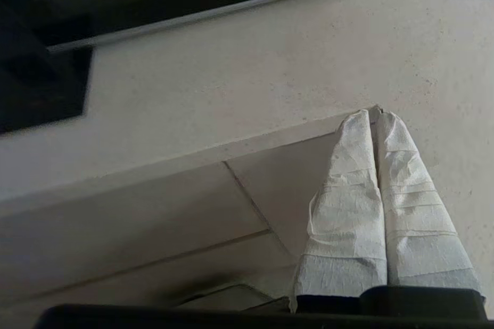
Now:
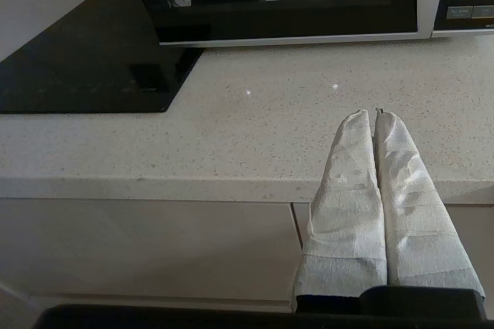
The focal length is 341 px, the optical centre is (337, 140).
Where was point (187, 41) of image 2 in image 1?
[77, 40]
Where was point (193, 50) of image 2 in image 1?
[85, 47]
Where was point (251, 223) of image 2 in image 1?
[196, 185]
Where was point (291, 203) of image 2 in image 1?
[225, 161]
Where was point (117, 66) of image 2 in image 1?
[7, 80]
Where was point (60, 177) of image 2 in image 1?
[9, 198]
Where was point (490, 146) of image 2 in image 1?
[362, 79]
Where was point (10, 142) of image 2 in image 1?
out of view
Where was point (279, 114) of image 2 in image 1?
[191, 92]
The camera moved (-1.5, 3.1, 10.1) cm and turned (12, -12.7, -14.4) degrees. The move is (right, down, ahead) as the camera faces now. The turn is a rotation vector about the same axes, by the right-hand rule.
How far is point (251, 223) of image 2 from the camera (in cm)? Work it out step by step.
In image 1: (196, 185)
Lens distortion: small
With the camera's turn undone = (196, 185) rotated by (-12, 12.7, 14.4) degrees = (259, 228)
Shift in x = 259 - 251 = 8 px, too small to triangulate
Depth: about 39.8 cm
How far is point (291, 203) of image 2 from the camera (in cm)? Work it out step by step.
In image 1: (225, 161)
Lens distortion: small
With the camera's turn undone = (225, 161) rotated by (-12, 12.7, 14.4) degrees = (291, 212)
Shift in y = 212 - 203 = 9 px, too small to triangulate
Depth: about 36.3 cm
